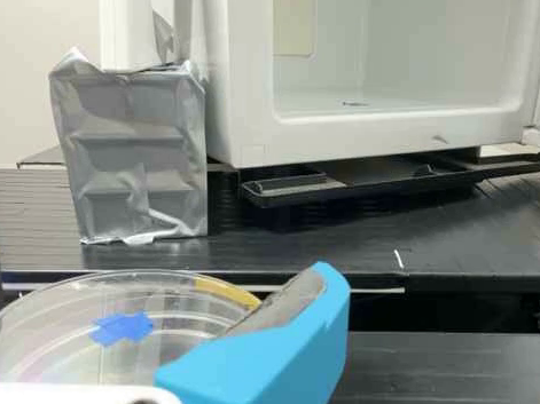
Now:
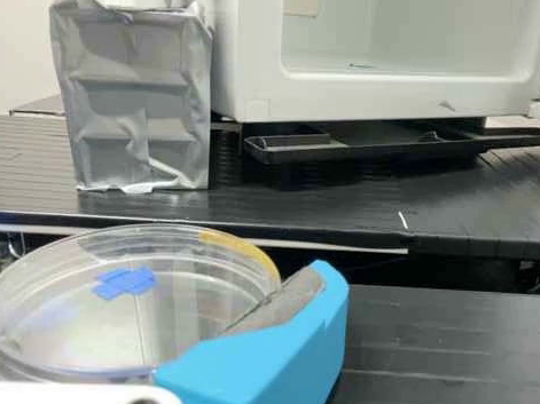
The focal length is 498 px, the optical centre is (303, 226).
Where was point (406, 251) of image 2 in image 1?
[403, 290]
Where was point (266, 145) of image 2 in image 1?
[262, 190]
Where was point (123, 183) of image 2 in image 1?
[125, 235]
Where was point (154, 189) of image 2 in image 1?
[155, 239]
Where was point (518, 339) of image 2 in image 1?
[512, 383]
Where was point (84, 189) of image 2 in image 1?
[88, 243]
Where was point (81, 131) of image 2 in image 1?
[83, 187]
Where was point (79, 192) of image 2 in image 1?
[83, 246]
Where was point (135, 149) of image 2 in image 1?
[136, 201]
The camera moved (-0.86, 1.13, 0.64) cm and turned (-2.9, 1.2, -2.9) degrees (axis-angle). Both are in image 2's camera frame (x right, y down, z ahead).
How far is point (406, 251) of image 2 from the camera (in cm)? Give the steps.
Match in image 1: (403, 290)
Lens distortion: small
Without the rotation = (403, 290) rotated by (2.9, -1.2, 2.9) degrees = (389, 269)
Shift in y = 269 - 251 = 18 px
Pixels from centre = 269 - 226 = 43 px
Depth = (focal length · move down - pixels from centre · move ahead) / shift = (498 · 1.13 - 43 · 0.64) / 18 = (562.74 - 27.52) / 18 = 535.22 / 18 = 29.7 cm
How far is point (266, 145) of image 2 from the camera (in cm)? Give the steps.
Match in image 1: (262, 190)
Lens distortion: small
Without the rotation = (262, 190) rotated by (2.9, -1.2, 2.9) degrees = (254, 162)
Shift in y = 162 - 145 = 17 px
Pixels from centre = 162 - 226 = -64 px
Depth = (focal length · move down - pixels from centre · move ahead) / shift = (498 · 1.13 - (-64) · 0.64) / 17 = (562.74 - (-40.96)) / 17 = 603.7 / 17 = 35.5 cm
